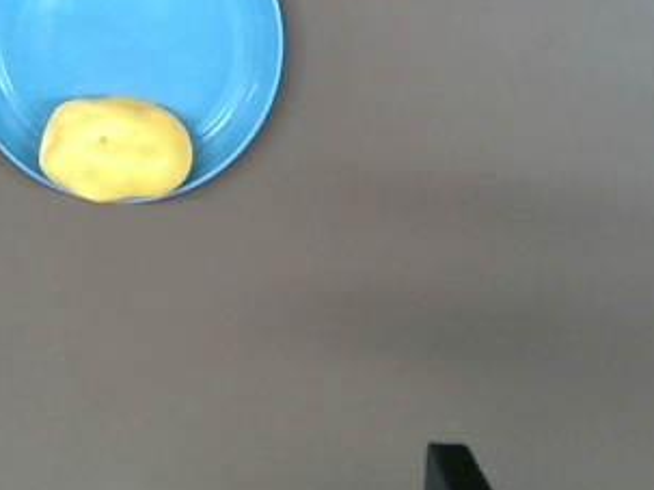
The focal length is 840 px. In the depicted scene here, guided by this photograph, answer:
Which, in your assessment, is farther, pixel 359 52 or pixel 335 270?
pixel 335 270

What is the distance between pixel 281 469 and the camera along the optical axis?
62.6 centimetres

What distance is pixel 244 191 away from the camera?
0.56 metres

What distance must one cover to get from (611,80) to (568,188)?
0.254 ft

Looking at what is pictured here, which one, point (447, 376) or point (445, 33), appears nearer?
point (445, 33)

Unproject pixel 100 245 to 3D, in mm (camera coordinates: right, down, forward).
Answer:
(-153, 0, 555)

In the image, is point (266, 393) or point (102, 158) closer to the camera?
point (102, 158)

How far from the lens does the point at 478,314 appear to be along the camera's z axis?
1.994 ft

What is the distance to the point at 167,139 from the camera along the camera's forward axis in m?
0.50

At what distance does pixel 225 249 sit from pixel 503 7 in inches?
9.57

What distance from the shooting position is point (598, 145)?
0.58 m

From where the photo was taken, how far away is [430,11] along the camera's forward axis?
537 millimetres

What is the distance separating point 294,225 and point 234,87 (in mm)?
104

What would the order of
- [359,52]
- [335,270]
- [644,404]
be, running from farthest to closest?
[644,404] → [335,270] → [359,52]

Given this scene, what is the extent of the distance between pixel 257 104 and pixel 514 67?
6.81 inches

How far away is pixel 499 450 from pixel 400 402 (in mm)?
85

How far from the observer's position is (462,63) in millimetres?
550

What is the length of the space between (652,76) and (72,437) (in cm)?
47.1

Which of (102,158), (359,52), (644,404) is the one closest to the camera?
(102,158)

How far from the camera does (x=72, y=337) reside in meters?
0.57

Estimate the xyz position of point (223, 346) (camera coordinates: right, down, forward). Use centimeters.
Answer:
(-7.3, 7.0, 59.0)

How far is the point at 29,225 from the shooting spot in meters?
0.54

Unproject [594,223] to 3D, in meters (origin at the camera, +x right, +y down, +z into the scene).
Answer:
(0.183, -0.016, 0.599)
